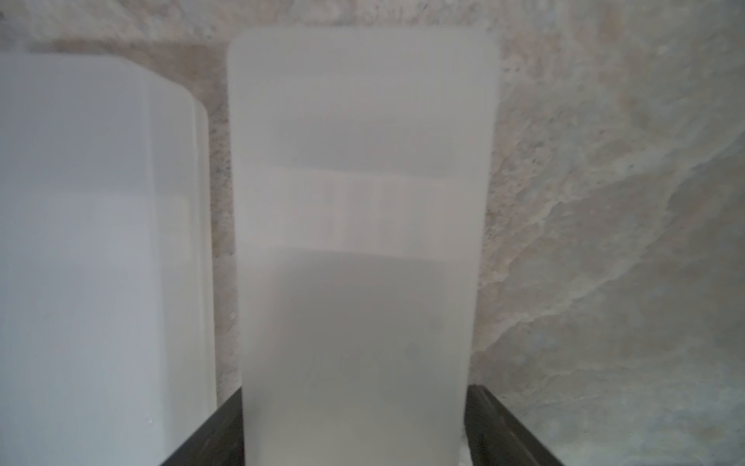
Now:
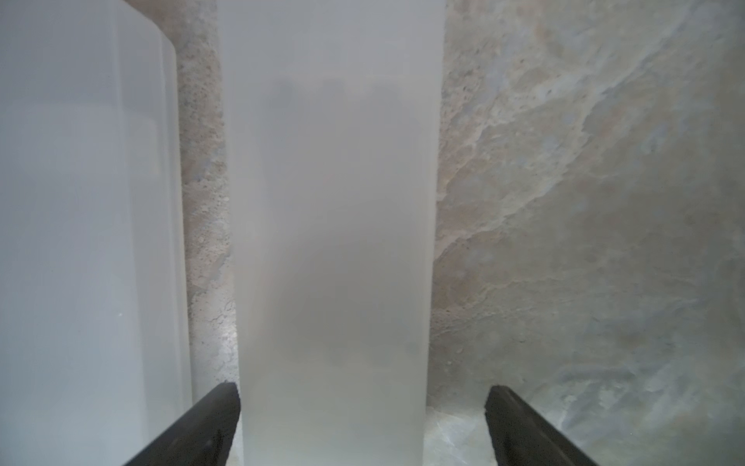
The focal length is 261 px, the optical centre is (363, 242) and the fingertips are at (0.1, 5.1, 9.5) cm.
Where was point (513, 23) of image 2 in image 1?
[593, 90]
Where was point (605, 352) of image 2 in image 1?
[677, 444]
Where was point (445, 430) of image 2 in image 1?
out of view
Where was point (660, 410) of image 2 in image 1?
out of view
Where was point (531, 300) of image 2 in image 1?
[597, 388]
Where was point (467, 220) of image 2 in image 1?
[530, 302]
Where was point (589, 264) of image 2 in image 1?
[666, 352]
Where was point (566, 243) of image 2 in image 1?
[640, 329]
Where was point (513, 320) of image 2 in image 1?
[576, 409]
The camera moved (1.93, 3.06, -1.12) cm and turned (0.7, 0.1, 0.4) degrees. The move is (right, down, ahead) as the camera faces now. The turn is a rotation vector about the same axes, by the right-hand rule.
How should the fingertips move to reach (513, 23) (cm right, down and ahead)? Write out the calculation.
In image 1: (593, 90)
Lens distortion: small
With the camera's turn undone = (593, 90) rotated by (-0.7, -0.1, -0.4) degrees = (590, 93)
Parallax in x = 590 - 513 = 77 px
Pixels from centre = 590 - 363 = 227 px
Depth = (focal length * move right - pixels from centre * move ahead) / parallax = (261 * 1.93 - 227 * (-1.12)) / 77 = (503.73 - (-254.24)) / 77 = 757.97 / 77 = 9.8 cm
Right of the camera ≈ 5.7 cm
Down from the camera ≈ -7.7 cm
Offset = (right, down, depth) - fingertips = (5.7, -7.7, 9.8) - (0.1, 5.1, 9.5) = (5.6, -12.8, 0.3) cm
Would the fingertips close on that exact spot? no
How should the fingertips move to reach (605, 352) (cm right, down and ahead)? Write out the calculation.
In image 1: (677, 444)
Lens distortion: small
With the camera's turn undone = (677, 444) rotated by (-0.7, -0.1, -0.4) degrees = (680, 446)
Parallax in y = 446 - 352 = 94 px
Pixels from centre = 446 - 242 = 204 px
Depth = (focal length * move down - pixels from centre * move ahead) / parallax = (261 * 3.06 - 204 * (-1.12)) / 94 = (798.66 - (-228.48)) / 94 = 1027.14 / 94 = 10.9 cm
Right of the camera ≈ 10.1 cm
Down from the camera ≈ 4.3 cm
Offset = (right, down, depth) - fingertips = (10.1, 4.3, 10.9) - (0.1, 5.1, 9.5) = (10.0, -0.8, 1.4) cm
Would the fingertips close on that exact spot? no
